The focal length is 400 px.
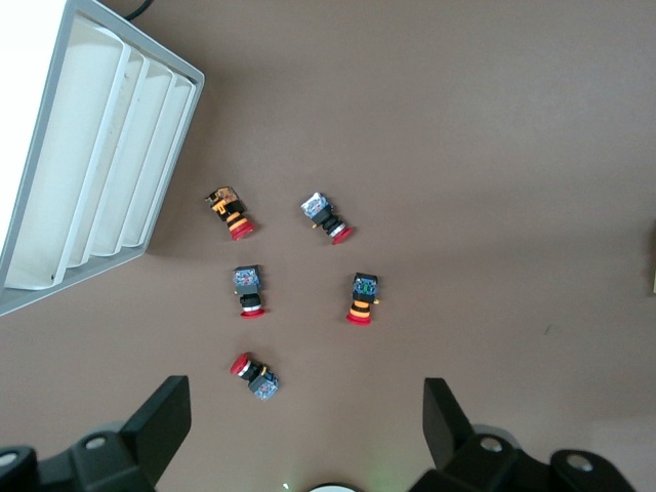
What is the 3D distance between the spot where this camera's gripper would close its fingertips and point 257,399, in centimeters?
55.0

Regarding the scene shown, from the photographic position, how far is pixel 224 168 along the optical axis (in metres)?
0.590

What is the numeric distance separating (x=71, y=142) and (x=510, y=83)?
0.544 m

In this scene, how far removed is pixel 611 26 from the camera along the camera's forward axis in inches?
21.15

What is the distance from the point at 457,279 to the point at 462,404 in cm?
21.8

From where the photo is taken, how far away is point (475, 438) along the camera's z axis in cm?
11.0

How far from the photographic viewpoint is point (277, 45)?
1.812ft

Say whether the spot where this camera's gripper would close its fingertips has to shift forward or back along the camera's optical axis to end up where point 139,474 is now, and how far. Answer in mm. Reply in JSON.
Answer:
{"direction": "back", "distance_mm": 79}

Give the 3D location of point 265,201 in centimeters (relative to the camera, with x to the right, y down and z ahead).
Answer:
(-9.8, -7.4, 59.8)

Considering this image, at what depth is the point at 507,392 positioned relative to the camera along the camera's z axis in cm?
65.3

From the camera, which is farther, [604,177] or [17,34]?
[604,177]

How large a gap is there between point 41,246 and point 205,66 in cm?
33.3

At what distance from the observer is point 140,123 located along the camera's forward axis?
476 millimetres

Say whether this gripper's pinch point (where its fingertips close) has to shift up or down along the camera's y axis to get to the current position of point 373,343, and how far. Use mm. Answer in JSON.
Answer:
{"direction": "down", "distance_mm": 89}

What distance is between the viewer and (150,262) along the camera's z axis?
2.045 ft

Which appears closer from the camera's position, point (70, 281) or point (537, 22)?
point (70, 281)

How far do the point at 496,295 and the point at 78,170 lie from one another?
575 millimetres

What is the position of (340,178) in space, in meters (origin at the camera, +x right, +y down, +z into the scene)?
(0.014, -0.106, 0.588)

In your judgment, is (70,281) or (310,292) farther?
(310,292)

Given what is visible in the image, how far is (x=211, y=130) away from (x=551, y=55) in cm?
49.2

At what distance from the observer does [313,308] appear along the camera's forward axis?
2.072ft

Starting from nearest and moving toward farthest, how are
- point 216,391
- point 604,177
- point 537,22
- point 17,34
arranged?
point 17,34 < point 537,22 < point 604,177 < point 216,391

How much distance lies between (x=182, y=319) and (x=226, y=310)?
0.073 m

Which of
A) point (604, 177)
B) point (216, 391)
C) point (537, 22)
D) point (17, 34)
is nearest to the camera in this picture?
point (17, 34)

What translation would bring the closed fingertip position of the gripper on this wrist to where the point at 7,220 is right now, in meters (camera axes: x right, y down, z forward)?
(-0.254, -0.086, 0.157)

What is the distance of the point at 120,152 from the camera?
0.446 meters

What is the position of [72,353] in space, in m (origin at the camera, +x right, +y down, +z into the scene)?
(-0.433, 0.172, 0.659)
